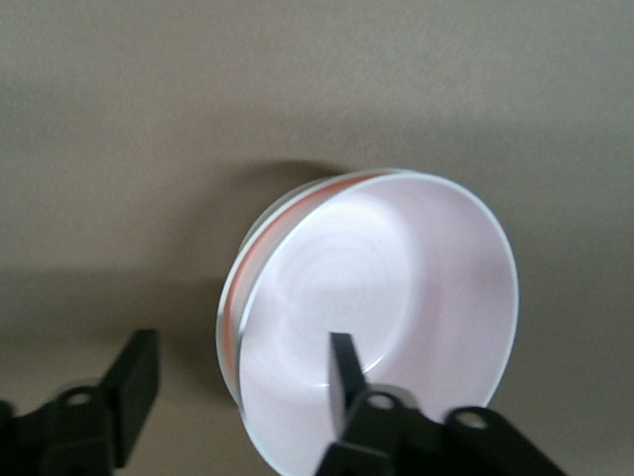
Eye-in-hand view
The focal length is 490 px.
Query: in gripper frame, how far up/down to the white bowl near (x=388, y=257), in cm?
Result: 2.8 centimetres up
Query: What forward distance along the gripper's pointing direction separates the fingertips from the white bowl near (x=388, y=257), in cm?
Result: 5.5 centimetres
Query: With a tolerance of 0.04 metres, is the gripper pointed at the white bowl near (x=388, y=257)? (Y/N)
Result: N
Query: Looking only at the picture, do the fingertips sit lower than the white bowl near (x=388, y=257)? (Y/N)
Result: Y
